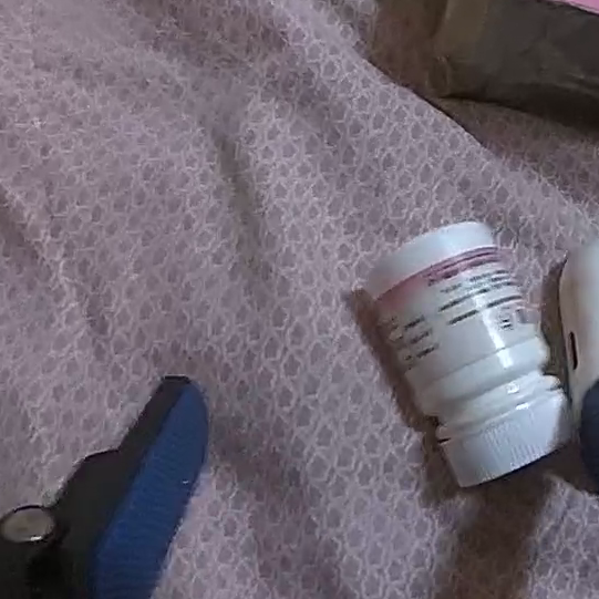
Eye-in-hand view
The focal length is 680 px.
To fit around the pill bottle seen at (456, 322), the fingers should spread 2.7 cm.
